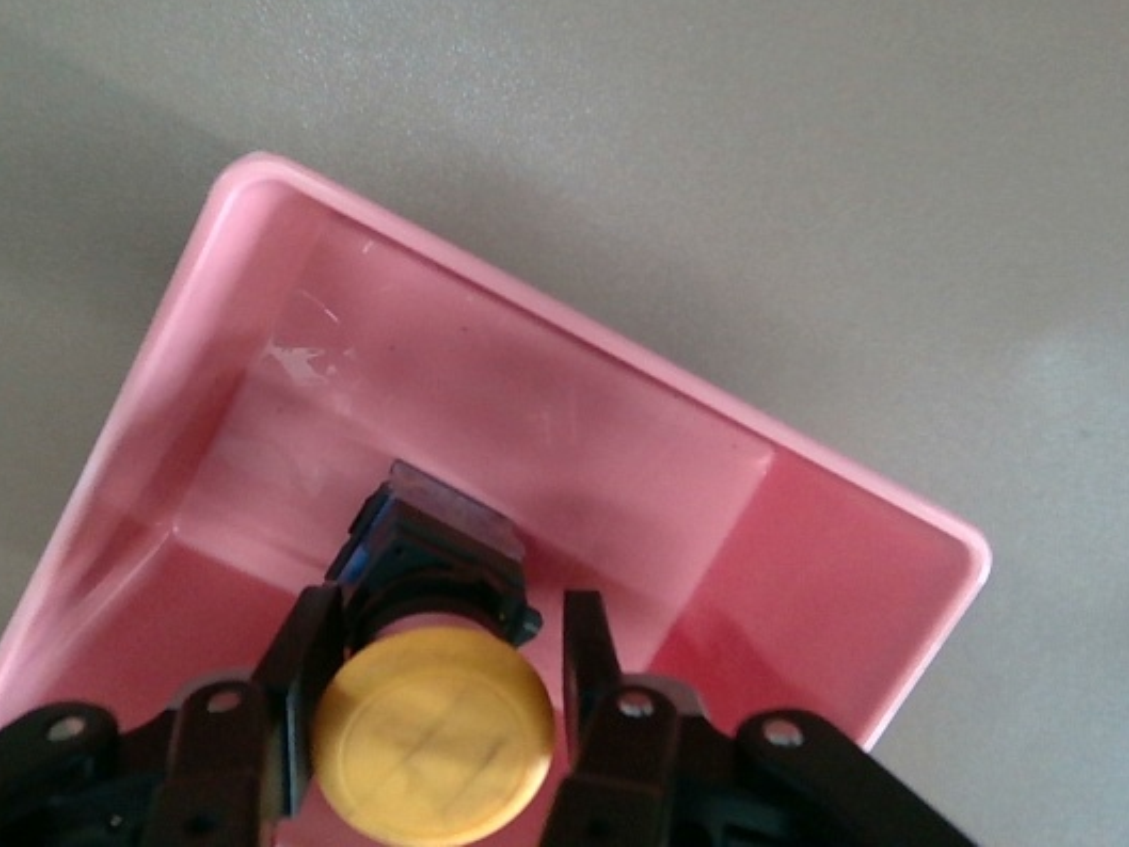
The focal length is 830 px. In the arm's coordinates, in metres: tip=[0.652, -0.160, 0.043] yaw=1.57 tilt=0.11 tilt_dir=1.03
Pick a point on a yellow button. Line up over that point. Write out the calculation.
Yellow button: at (432, 734)
Going straight down, the gripper lands at: (456, 638)
Error right in the picture ≈ -0.005 m
Error up in the picture ≈ 0.004 m
Picture right, in the arm's axes = (cos(yaw), sin(yaw)) = (cos(1.57), sin(1.57)) = (0.001, 1.000)
Picture up, in the arm's axes = (-sin(yaw), cos(yaw)) = (-1.000, 0.001)
Move = error right × picture right + error up × picture up = -0.005 × (0.001, 1.000) + 0.004 × (-1.000, 0.001) = (-0.004, -0.005) m
Goal = tip + move = (0.652, -0.160) + (-0.004, -0.005) = (0.648, -0.165) m
Distance to move = √((-0.004)² + (-0.005)²) = 0.006 m
Lined up to begin with (within 0.02 m)? 0.006 < 0.02, so yes
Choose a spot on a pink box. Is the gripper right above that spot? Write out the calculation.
Pink box: at (327, 344)
Going straight down, the gripper lands at: (456, 638)
Error right in the picture ≈ -0.027 m
Error up in the picture ≈ 0.053 m
Picture right, in the arm's axes = (cos(yaw), sin(yaw)) = (cos(1.57), sin(1.57)) = (0.001, 1.000)
Picture up, in the arm's axes = (-sin(yaw), cos(yaw)) = (-1.000, 0.001)
Move = error right × picture right + error up × picture up = -0.027 × (0.001, 1.000) + 0.053 × (-1.000, 0.001) = (-0.053, -0.027) m
Goal = tip + move = (0.652, -0.160) + (-0.053, -0.027) = (0.599, -0.187) m
Distance to move = √((-0.053)² + (-0.027)²) = 0.059 m
Lined up (within 0.02 m)? 0.059 ≥ 0.02, so no
